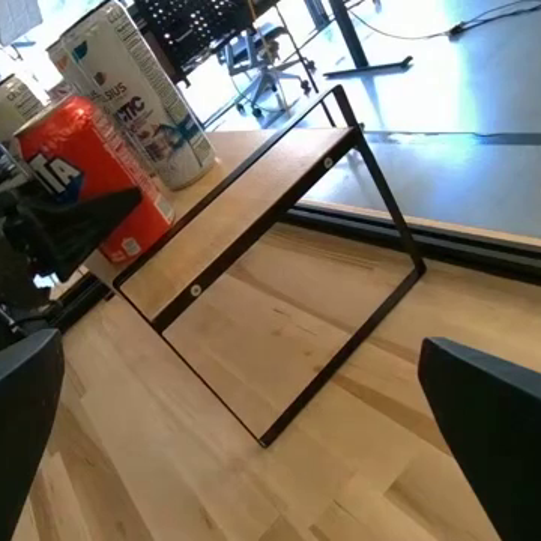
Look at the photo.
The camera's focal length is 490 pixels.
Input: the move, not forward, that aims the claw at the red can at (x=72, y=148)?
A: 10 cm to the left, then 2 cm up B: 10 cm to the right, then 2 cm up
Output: A: 10 cm to the left, then 2 cm up
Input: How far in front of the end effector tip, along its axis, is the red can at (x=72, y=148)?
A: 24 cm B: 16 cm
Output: A: 24 cm
